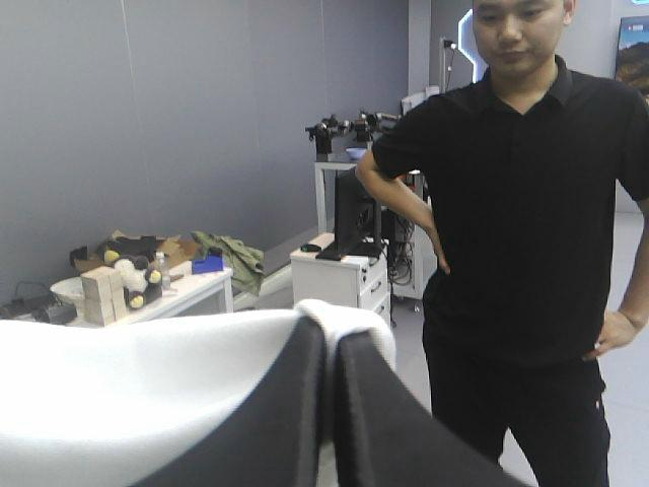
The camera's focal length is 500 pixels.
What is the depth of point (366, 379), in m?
0.088
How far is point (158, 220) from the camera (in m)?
2.817
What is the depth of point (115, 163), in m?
2.550
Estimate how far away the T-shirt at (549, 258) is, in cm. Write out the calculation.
Physical size ≈ 54.7 cm
Edge pixels: (501, 101), (579, 356)
Apparent size = √((579 − 501)² + (356 − 101)²) = 267 px
Depth = focal length × physical size ÷ apparent size = 500 × 54.7 ÷ 267 = 102.4 cm
